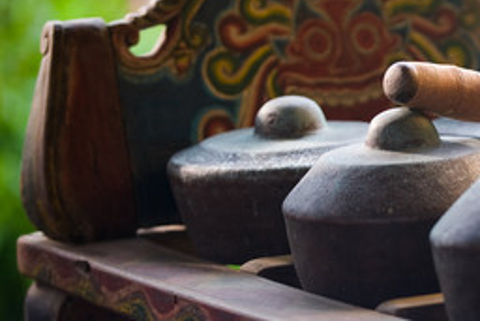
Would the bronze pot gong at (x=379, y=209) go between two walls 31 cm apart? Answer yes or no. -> Yes.
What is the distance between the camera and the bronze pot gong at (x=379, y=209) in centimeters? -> 169 cm.
